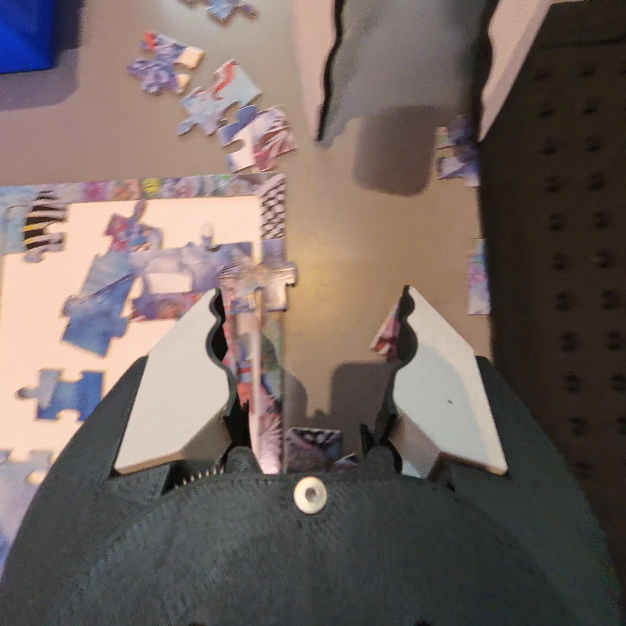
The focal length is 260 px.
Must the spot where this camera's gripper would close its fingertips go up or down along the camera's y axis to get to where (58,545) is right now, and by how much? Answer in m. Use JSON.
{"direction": "down", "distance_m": 0.056}

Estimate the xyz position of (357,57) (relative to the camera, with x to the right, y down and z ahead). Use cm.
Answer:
(3.0, -17.2, 17.7)

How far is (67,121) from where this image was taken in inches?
7.54

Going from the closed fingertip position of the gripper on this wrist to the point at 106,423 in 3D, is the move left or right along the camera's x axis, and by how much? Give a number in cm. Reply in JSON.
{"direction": "left", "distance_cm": 5.2}

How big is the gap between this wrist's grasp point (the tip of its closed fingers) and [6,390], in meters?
0.22

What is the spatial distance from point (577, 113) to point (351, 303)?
162 mm

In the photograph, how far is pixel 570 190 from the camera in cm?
14.3

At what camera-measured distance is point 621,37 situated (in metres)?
0.15

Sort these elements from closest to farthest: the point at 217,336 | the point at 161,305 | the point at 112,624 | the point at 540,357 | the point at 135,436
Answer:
the point at 112,624 → the point at 135,436 → the point at 217,336 → the point at 540,357 → the point at 161,305

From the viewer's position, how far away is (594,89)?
14.5 centimetres

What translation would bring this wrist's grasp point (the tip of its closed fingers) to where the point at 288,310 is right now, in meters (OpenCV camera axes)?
(-0.016, 0.014, 0.018)

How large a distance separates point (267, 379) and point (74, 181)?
7.77 inches

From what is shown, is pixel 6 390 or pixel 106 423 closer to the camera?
pixel 106 423

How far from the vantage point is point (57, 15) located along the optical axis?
0.650 feet

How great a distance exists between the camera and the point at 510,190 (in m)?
0.15

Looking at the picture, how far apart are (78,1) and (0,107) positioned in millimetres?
99

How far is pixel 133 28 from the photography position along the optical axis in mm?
192

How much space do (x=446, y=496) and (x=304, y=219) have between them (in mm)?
160

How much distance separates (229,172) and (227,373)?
0.15m

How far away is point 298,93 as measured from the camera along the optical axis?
179 millimetres

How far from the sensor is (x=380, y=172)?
171 mm

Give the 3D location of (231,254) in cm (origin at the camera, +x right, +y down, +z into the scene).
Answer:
(-5.4, -3.9, 17.5)

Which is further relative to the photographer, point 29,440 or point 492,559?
point 29,440

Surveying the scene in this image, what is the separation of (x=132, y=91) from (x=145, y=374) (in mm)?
224

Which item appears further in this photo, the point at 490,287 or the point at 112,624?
the point at 490,287

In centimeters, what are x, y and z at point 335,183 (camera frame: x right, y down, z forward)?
(1.5, -8.6, 17.3)

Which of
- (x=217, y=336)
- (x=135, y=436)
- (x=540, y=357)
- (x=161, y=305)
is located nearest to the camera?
(x=135, y=436)
